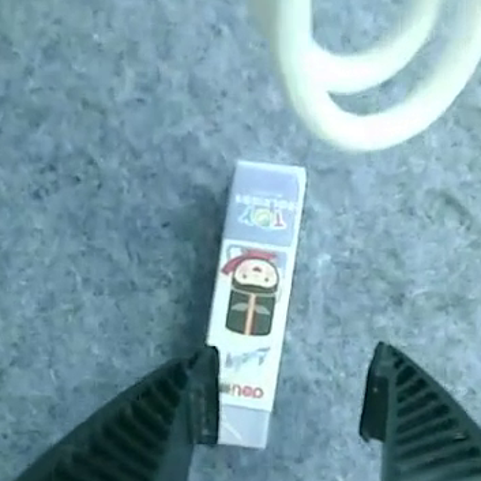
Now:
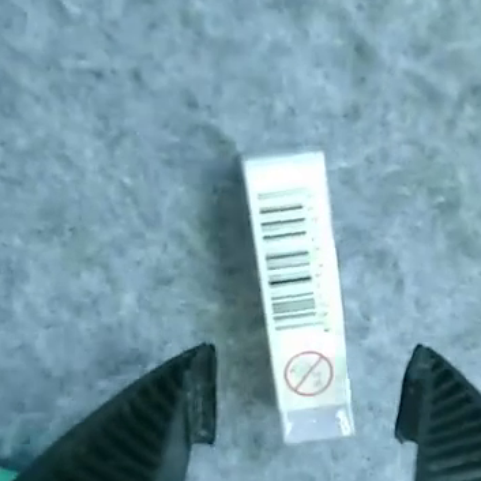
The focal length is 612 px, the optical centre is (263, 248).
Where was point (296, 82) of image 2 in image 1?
[467, 364]
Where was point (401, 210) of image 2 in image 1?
out of view
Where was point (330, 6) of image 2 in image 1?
out of view
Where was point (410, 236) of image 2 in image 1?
out of view
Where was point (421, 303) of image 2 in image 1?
out of view
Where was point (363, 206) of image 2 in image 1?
out of view
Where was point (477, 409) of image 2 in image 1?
on the gripper
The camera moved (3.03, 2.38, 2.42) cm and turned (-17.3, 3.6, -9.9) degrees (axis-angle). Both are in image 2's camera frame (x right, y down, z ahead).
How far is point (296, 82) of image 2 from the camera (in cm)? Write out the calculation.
Same point in image 1: (467, 364)
Lens distortion: small
With the camera's turn undone = (467, 364) rotated by (17.3, -3.6, 9.9) degrees = (415, 207)
Shift in y = 207 - 82 = 125 px
Pixels from centre = 207 - 248 = -41 px
Depth = (focal length · move down - pixels from centre · move ahead) / shift = (612 · 2.38 - (-41) · 2.42) / 125 = (1456.56 - (-99.22)) / 125 = 1555.78 / 125 = 12.4 cm
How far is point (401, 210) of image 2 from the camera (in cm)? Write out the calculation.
Same point in image 1: out of view, so can't triangulate
Estimated depth ≈ 13.5 cm
